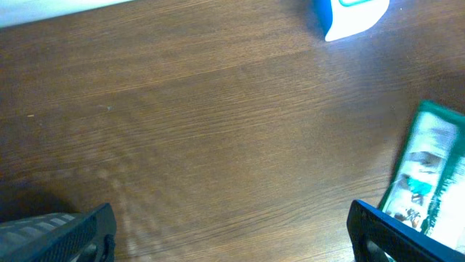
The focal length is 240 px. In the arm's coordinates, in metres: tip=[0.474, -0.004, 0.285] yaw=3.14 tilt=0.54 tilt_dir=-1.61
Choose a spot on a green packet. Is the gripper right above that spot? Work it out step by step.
Green packet: at (423, 199)
Where the gripper would land: (228, 166)
Gap right in the image ≈ 0.322 m
Gap up in the image ≈ -0.052 m
Image right, in the arm's axes = (cos(yaw), sin(yaw)) = (cos(3.14), sin(3.14)) = (-1.000, 0.002)
Image up, in the arm's axes = (-sin(yaw), cos(yaw)) = (-0.002, -1.000)
Move = gap right * image right + gap up * image up = 0.322 * (-1.000, 0.002) + (-0.052) * (-0.002, -1.000) = (-0.322, 0.053) m
Goal = tip + move = (0.474, -0.004) + (-0.322, 0.053) = (0.152, 0.049) m
Length of the move = sqrt((-0.322)^2 + 0.053^2) = 0.326 m
Lined up (within 0.02 m)? 0.326 >= 0.02, so no
